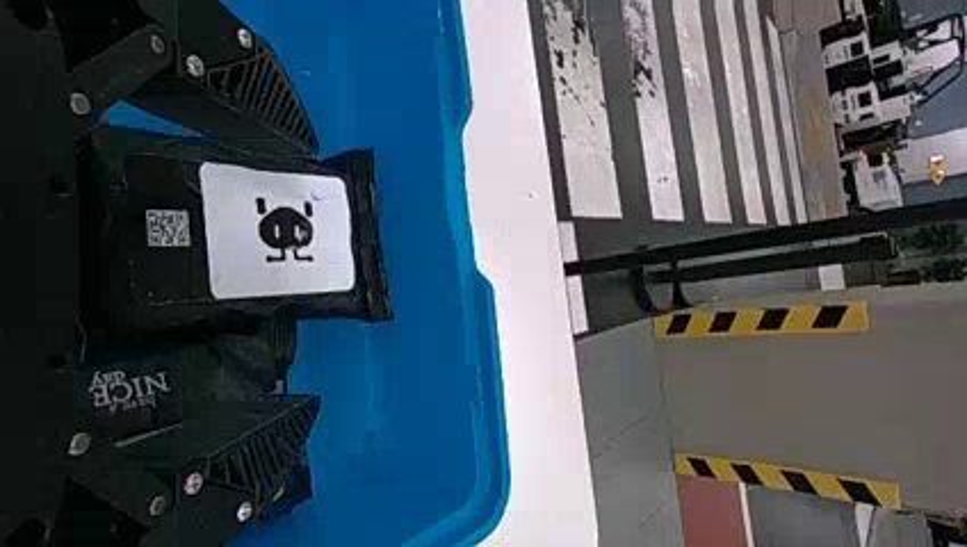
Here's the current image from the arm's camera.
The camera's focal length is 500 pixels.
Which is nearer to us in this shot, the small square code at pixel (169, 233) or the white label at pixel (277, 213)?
The small square code.
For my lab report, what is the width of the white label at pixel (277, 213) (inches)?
~2.5 inches.
